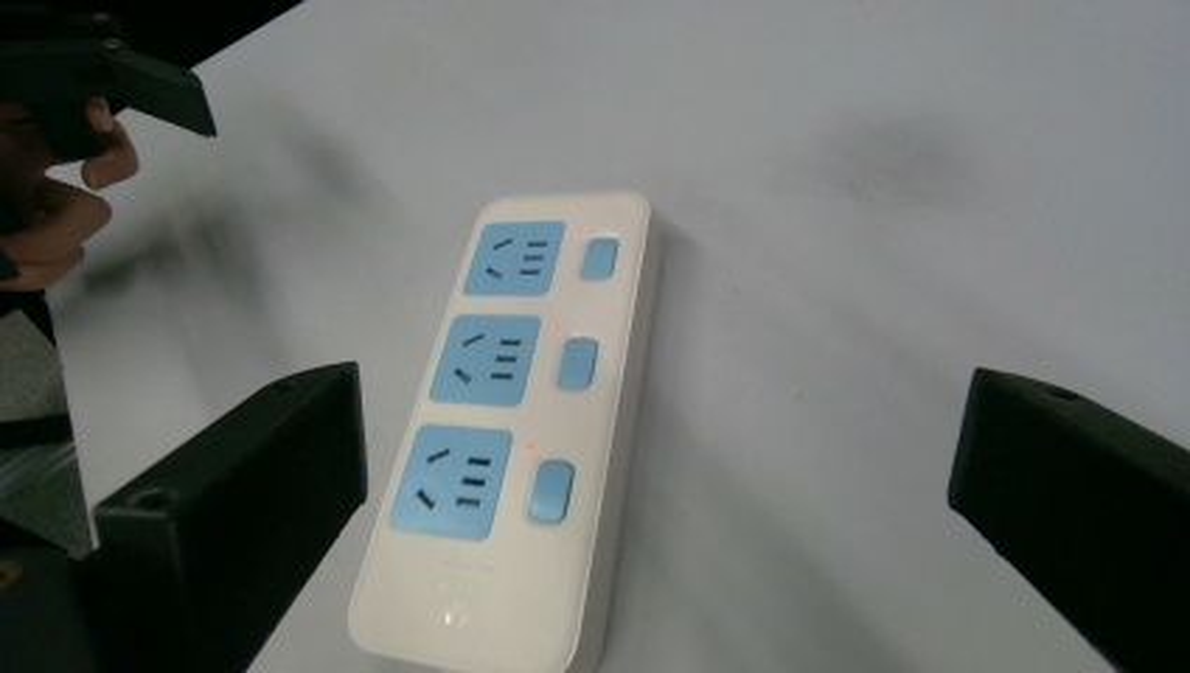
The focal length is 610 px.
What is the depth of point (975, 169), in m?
0.229
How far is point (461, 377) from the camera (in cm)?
20.5
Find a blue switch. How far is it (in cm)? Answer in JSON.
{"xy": [557, 469], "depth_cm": 18.0}
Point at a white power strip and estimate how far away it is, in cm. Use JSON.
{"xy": [481, 595], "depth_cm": 16.7}
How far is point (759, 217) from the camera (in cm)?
24.4
